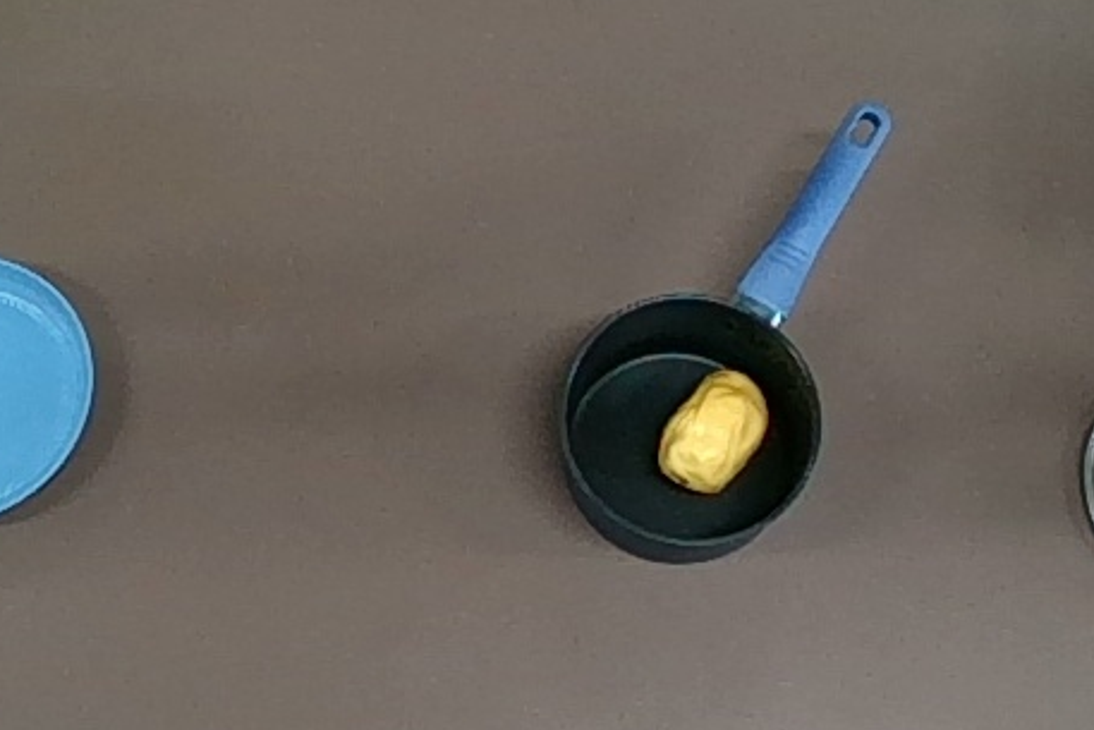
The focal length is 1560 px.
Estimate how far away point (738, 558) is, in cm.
106.9
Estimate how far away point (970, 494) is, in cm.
108.5
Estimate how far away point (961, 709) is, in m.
1.03
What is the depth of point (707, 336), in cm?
109.4
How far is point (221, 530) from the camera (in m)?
1.08
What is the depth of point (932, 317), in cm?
112.7
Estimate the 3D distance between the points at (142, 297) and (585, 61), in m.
0.38
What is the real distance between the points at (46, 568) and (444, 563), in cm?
27.2
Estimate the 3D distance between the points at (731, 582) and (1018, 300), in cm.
30.1
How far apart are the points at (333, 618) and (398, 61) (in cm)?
43.2
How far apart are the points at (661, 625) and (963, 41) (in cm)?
51.6
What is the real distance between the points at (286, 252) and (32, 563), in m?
0.28
